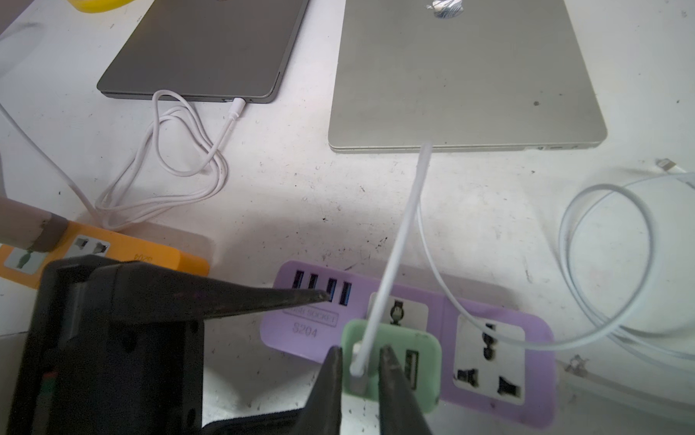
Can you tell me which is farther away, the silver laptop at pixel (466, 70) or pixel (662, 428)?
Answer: The silver laptop at pixel (466, 70), I'd say.
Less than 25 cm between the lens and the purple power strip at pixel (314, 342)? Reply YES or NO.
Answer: YES
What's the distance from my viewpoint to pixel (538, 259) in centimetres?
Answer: Close to 17.4 cm.
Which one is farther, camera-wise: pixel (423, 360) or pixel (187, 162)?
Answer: Pixel (187, 162) is further away.
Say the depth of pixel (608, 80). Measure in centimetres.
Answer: It's roughly 21.2 cm from the lens.
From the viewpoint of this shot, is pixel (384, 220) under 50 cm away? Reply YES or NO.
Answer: YES
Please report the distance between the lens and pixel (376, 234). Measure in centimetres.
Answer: Roughly 19.8 cm.
